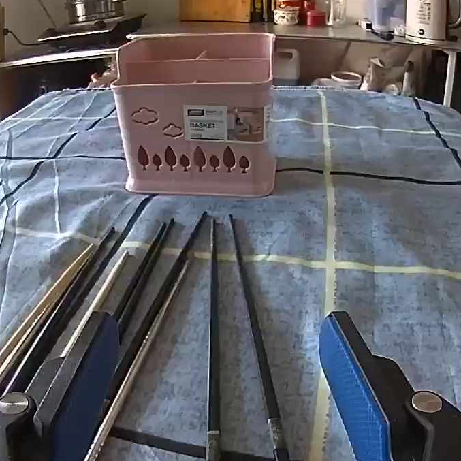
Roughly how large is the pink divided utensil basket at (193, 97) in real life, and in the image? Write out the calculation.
Physical size ≈ 14.0 cm
Edges: (118, 115), (269, 114)
Apparent size = √((269 - 118)² + (115 - 114)²) = 151 px
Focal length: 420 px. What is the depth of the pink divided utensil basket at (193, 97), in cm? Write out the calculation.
Depth = focal length × physical size / apparent size = 420 × 14.0 / 151 = 38.9 cm
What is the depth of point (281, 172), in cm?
43.1
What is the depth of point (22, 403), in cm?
7.1
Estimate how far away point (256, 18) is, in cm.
159.1
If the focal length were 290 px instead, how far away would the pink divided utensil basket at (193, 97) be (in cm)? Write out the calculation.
Depth = focal length × physical size / apparent size = 290 × 14.0 / 151 = 26.9 cm
